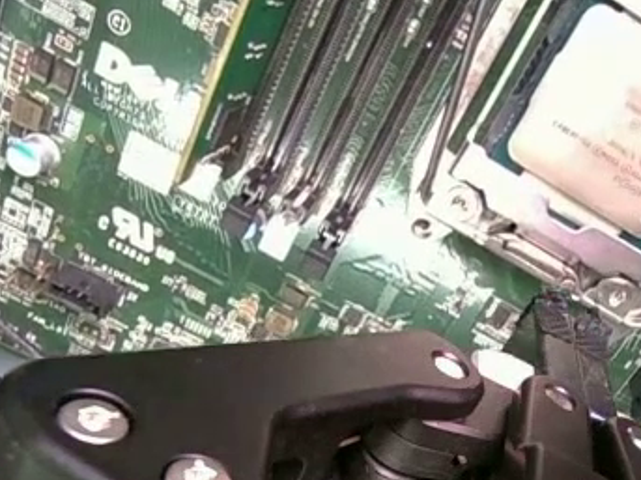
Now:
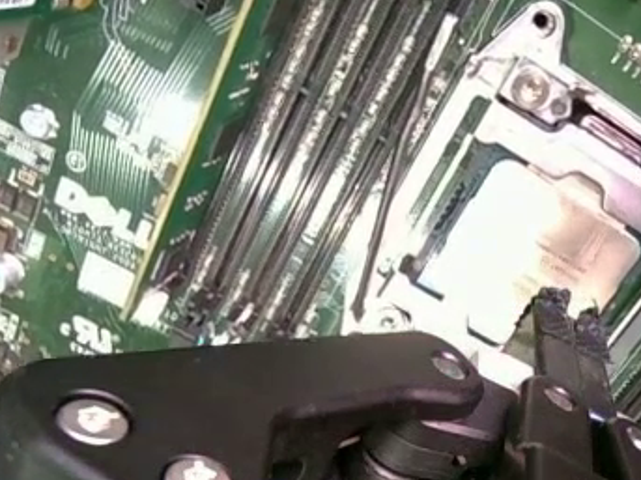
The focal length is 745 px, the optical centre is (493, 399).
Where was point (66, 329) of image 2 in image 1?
[104, 223]
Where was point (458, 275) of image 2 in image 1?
[540, 145]
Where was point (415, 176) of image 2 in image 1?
[496, 29]
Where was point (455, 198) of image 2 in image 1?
[540, 52]
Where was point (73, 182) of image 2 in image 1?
[115, 47]
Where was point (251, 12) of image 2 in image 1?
out of view
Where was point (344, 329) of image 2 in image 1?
[411, 214]
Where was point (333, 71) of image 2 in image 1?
out of view
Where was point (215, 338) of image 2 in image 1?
[272, 220]
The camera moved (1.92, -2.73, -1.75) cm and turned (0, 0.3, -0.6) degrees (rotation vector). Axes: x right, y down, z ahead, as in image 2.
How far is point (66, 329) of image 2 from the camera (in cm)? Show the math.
Match in image 1: (104, 223)
Lens distortion: small
Corrected for the turn = (104, 223) rotated by (0, -0.3, 0.6) degrees = (101, 218)
Parallax in y = 218 - 329 = -111 px
Pixels from centre = 218 - 399 = -181 px
Depth = (focal length * move down - pixels from centre * move ahead) / parallax = (745 * (-2.73) - (-181) * (-1.75)) / (-111) = (-2033.85 - 316.75) / (-111) = -2350.6 / (-111) = 21.2 cm
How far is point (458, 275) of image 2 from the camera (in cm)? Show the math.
Match in image 1: (540, 145)
Lens distortion: small
Corrected for the turn = (540, 145) rotated by (0, -0.3, 0.6) degrees = (539, 146)
Parallax in y = 146 - 275 = -129 px
Pixels from centre = 146 - 399 = -253 px
Depth = (focal length * move down - pixels from centre * move ahead) / parallax = (745 * (-2.73) - (-253) * (-1.75)) / (-129) = (-2033.85 - 442.75) / (-129) = -2476.6 / (-129) = 19.2 cm
